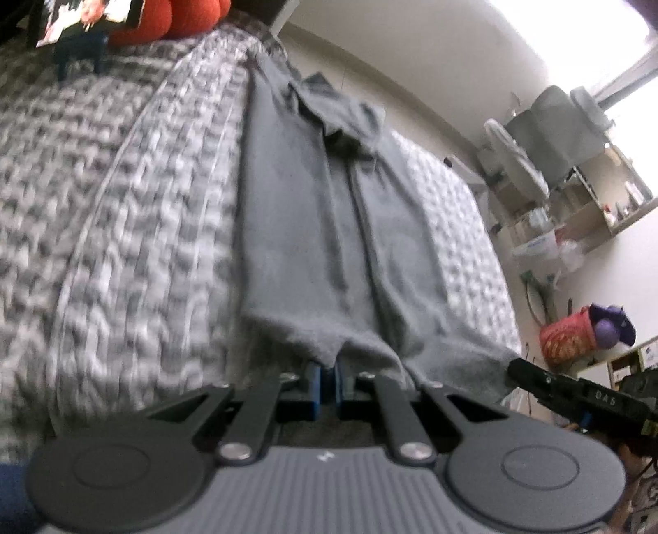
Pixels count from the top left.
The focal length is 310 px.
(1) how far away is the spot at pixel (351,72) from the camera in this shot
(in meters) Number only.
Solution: 1.731
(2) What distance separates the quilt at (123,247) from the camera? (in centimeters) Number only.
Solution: 19.7
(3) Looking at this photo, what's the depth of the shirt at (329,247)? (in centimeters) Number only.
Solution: 29.8
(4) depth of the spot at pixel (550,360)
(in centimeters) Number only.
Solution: 143.9
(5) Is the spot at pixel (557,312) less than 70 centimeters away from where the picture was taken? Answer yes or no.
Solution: no
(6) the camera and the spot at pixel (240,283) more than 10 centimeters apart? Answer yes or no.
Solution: yes
